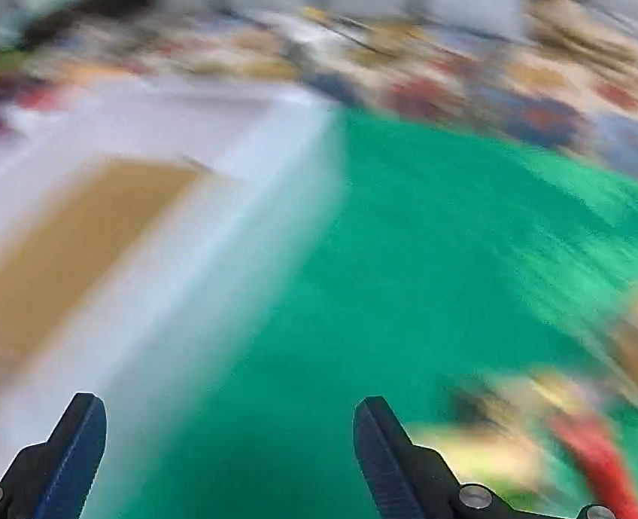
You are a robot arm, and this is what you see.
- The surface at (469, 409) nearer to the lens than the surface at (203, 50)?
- Yes
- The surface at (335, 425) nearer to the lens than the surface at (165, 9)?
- Yes
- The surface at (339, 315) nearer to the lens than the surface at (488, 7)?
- Yes
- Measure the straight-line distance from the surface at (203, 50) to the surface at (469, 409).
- 107.0 cm
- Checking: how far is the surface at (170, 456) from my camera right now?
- 27.3 cm
